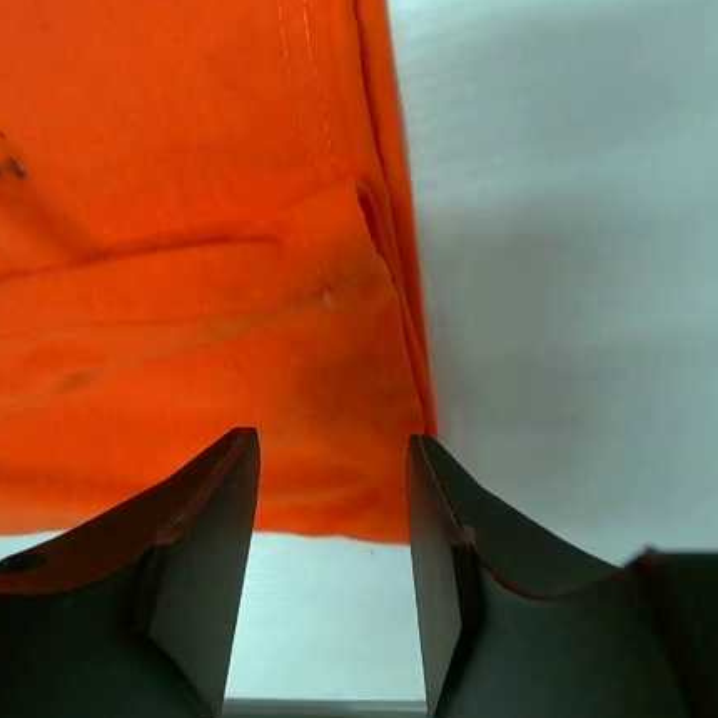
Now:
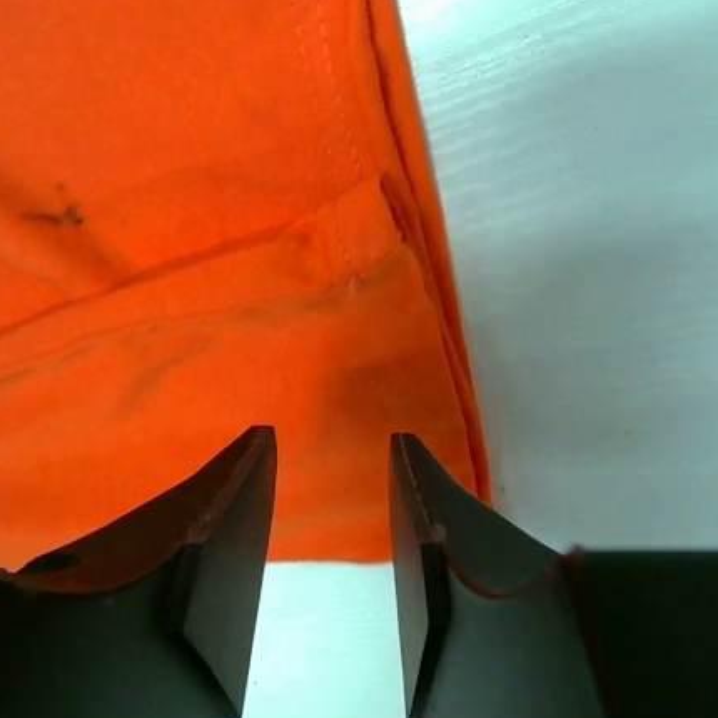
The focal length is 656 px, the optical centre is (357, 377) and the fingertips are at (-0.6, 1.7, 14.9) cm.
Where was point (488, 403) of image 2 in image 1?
[442, 386]
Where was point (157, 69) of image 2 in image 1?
[120, 18]
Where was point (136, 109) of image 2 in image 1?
[93, 60]
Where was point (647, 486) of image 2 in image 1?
[588, 468]
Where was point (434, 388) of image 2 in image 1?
[395, 378]
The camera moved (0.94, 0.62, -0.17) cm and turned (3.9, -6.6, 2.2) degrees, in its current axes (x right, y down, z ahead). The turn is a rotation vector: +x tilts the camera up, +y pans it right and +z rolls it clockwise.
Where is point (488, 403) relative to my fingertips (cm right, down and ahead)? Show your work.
In image 1: (442, 386)
Lens distortion: small
With the camera's turn undone = (442, 386) rotated by (-3.9, 6.6, -2.2) degrees = (522, 427)
Parallax in x = 522 - 488 = 34 px
Pixels from centre = 522 - 357 = 165 px
Depth = (focal length * move right - pixels from centre * move ahead) / parallax = (656 * 0.94 - 165 * (-0.17)) / 34 = (616.64 - (-28.05)) / 34 = 644.69 / 34 = 19.0 cm
Right of the camera = (x - centre x) * depth / focal length = (488 - 357) * 19.0 / 656 = 3.8 cm
Down from the camera = (y - centre y) * depth / focal length = (403 - 377) * 19.0 / 656 = 0.8 cm
Offset = (right, down, depth) - fingertips = (3.8, 0.8, 19.0) - (-0.6, 1.7, 14.9) = (4.4, -0.9, 4.1) cm
Between the fingers? no
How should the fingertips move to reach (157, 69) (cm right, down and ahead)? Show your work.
In image 1: (120, 18)
Lens distortion: small
With the camera's turn undone = (120, 18) rotated by (-3.9, 6.6, -2.2) degrees = (197, 92)
Parallax in x = 197 - 157 = 40 px
Pixels from centre = 197 - 357 = -160 px
Depth = (focal length * move right - pixels from centre * move ahead) / parallax = (656 * 0.94 - (-160) * (-0.17)) / 40 = (616.64 - 27.2) / 40 = 589.44 / 40 = 14.7 cm
Right of the camera = (x - centre x) * depth / focal length = (157 - 357) * 14.7 / 656 = -4.5 cm
Down from the camera = (y - centre y) * depth / focal length = (69 - 377) * 14.7 / 656 = -6.9 cm
Offset = (right, down, depth) - fingertips = (-4.5, -6.9, 14.7) - (-0.6, 1.7, 14.9) = (-3.9, -8.6, -0.2) cm
Between the fingers? no
